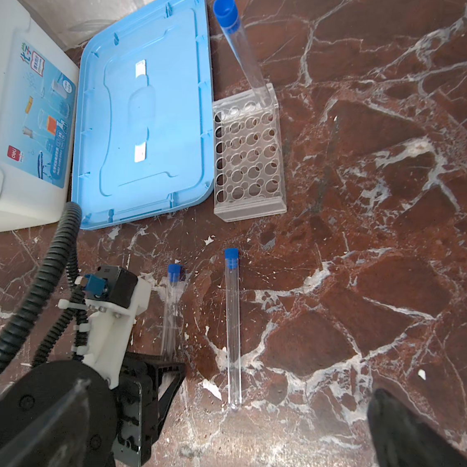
Scanning the photo from top to bottom, do you reach the blue lid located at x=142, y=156 before the blue-capped test tube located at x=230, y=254?
Yes
If someone behind the camera can't find the blue-capped test tube, should I say check to the right or left of the blue lid?
Right
A tight bounding box around the blue-capped test tube must grow to also include the blue lid. Which side edge has to be pushed outward, the left or right one?
Left
